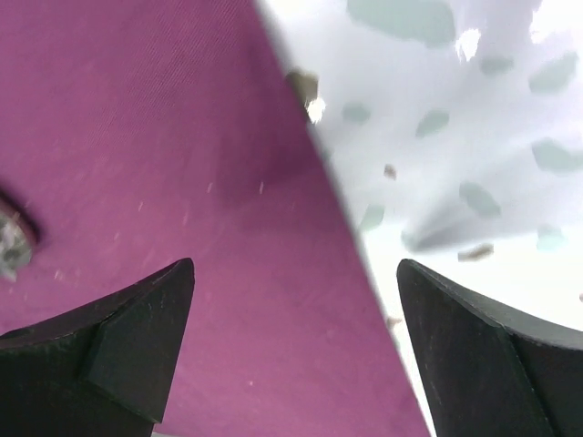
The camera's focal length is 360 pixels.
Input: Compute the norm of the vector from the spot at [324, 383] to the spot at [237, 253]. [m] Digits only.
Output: 0.140
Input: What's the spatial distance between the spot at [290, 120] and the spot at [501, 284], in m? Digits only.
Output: 0.114
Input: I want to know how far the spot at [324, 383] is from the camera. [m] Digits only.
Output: 0.261
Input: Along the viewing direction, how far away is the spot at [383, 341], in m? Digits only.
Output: 0.205
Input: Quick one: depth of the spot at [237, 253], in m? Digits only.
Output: 0.179
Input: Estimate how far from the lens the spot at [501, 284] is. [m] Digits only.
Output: 0.154
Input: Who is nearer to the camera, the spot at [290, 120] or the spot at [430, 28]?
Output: spot at [430, 28]
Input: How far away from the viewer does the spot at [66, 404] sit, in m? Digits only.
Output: 0.068
